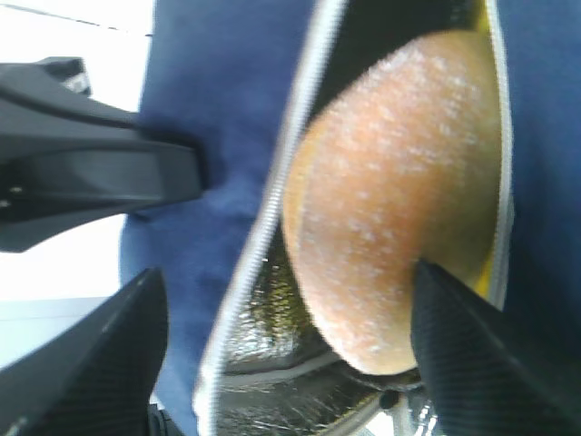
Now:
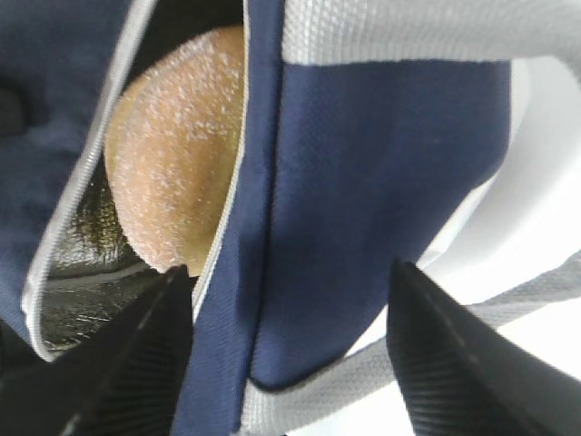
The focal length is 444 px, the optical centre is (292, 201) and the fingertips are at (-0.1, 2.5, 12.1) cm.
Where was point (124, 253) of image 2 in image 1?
[300, 345]
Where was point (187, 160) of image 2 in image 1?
[400, 202]
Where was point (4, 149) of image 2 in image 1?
[180, 215]
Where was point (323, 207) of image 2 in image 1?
out of view
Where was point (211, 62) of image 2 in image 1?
[421, 70]
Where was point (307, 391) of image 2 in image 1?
out of view
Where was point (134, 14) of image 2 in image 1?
[315, 32]
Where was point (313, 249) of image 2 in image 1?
out of view
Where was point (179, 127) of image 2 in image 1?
[386, 158]
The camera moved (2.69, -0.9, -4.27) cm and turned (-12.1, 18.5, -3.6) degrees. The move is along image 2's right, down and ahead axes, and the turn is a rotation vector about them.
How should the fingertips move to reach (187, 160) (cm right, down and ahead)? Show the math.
Same point in image 1: (400, 202)
Lens distortion: small
Corrected for the turn = (400, 202) rotated by (12.1, -18.5, 3.6) degrees = (257, 110)
Shift in x = 257 - 187 = 70 px
Pixels from centre = 257 - 292 = -35 px
Depth = (focal length * move right - pixels from centre * move ahead) / shift = (444 * 2.69 - (-35) * (-4.27)) / 70 = (1194.36 - 149.45) / 70 = 1044.91 / 70 = 14.9 cm
Right of the camera = (x - centre x) * depth / focal length = (187 - 292) * 14.9 / 444 = -3.5 cm
Down from the camera = (y - centre y) * depth / focal length = (160 - 201) * 14.9 / 444 = -1.4 cm
Offset = (right, down, depth) - fingertips = (-3.5, -1.4, 14.9) - (-0.1, 2.5, 12.1) = (-3.4, -3.9, 2.8) cm
Between the fingers? no
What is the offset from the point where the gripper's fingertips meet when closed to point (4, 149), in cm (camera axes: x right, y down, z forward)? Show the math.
Same point in image 1: (180, 215)
Lens distortion: small
Corrected for the turn = (180, 215) rotated by (12.1, -18.5, 3.6) degrees = (5, 101)
Shift in y = 101 - 149 = -48 px
Pixels from centre = 101 - 201 = -100 px
Depth = (focal length * move down - pixels from centre * move ahead) / shift = (444 * (-0.9) - (-100) * (-4.27)) / (-48) = (-399.6 - 427) / (-48) = -826.6 / (-48) = 17.2 cm
Right of the camera ~ -11.0 cm
Down from the camera ~ -2.0 cm
Offset = (right, down, depth) - fingertips = (-11.0, -2.0, 17.2) - (-0.1, 2.5, 12.1) = (-10.9, -4.5, 5.1) cm
Between the fingers? no
